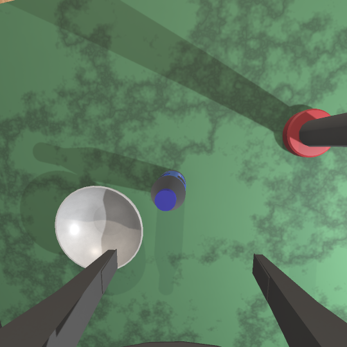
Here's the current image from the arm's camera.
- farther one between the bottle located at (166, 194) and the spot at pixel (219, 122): The spot at pixel (219, 122)
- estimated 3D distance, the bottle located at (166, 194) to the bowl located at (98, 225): 23.4 cm
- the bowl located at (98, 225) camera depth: 41.7 cm
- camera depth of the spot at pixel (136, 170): 39.9 cm
